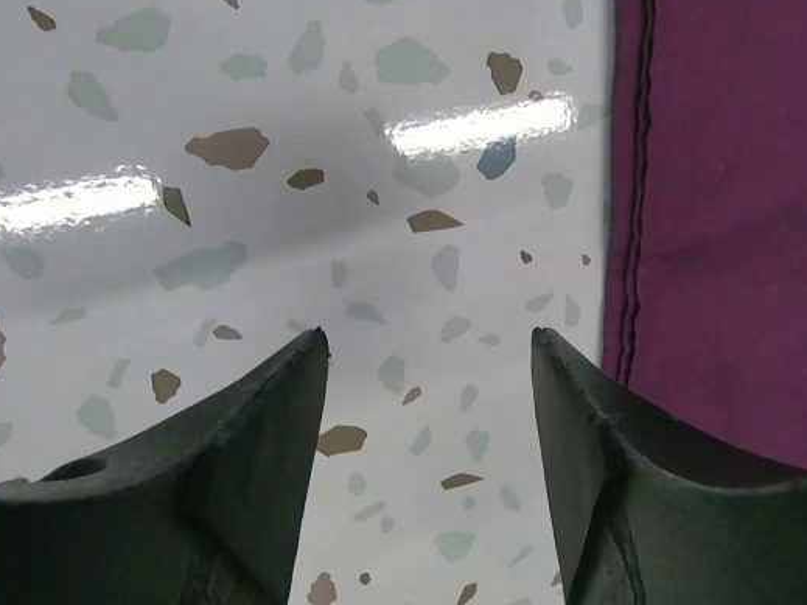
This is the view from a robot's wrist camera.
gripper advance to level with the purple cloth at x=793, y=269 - 81 millimeters.
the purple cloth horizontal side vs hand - Right.
